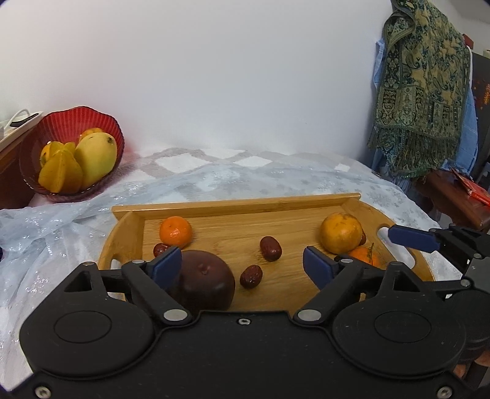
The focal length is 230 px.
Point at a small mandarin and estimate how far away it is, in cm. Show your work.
Position in the image: (175, 231)
Endpoints: (159, 228), (193, 234)
Apparent size = √((193 − 159)² + (234 − 228)²) = 35 px
Physical size ≈ 3.8 cm
Distance = focal length × physical size / apparent size = 230 × 3.8 / 35 = 25.0 cm
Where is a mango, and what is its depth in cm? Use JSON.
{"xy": [96, 156], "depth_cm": 30.5}
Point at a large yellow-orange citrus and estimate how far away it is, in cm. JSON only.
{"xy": [341, 232], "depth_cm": 23.9}
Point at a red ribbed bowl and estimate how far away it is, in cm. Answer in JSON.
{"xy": [70, 120], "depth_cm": 35.8}
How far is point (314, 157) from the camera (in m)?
0.610
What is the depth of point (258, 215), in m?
0.309
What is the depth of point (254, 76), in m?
0.496
